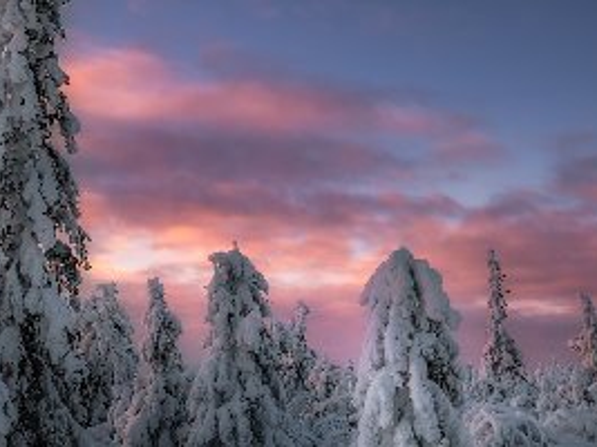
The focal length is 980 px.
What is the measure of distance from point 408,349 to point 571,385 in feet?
178

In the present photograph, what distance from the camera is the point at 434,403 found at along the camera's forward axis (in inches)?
657

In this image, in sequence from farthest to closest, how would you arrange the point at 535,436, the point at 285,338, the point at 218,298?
1. the point at 285,338
2. the point at 218,298
3. the point at 535,436

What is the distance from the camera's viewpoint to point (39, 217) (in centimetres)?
1846

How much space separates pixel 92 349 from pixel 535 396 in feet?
118

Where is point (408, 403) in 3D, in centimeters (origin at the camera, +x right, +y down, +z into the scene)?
(183, 304, 1671)

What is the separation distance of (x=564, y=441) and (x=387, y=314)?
22.2 meters

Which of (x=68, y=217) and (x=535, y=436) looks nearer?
(x=68, y=217)

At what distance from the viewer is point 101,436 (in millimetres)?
22980

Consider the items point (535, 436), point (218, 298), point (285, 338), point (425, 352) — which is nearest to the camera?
point (425, 352)

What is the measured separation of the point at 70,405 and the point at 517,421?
11.8 m

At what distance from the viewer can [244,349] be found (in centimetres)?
3283

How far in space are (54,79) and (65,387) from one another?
6.13 meters

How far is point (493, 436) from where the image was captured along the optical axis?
24.7 metres

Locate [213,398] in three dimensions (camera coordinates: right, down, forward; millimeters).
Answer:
(-2844, 5849, 32503)

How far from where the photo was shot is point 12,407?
1755cm

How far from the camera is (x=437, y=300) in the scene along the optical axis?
16783 mm

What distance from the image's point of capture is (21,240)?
18.5 metres

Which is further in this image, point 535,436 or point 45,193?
point 535,436

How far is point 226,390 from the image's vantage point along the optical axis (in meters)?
32.6

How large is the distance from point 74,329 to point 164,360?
17.7m

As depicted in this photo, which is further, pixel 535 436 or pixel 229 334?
pixel 229 334

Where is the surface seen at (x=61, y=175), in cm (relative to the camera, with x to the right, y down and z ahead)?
(-477, -97, 1940)
